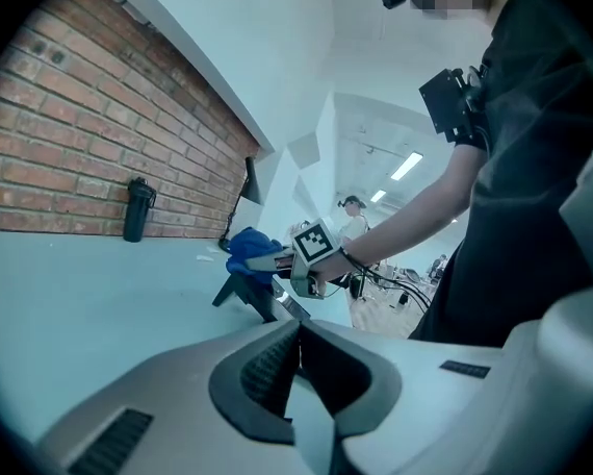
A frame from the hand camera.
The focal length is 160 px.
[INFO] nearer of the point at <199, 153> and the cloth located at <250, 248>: the cloth located at <250, 248>
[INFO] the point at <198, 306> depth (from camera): 28.4 centimeters
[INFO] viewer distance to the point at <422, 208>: 24.3 centimeters
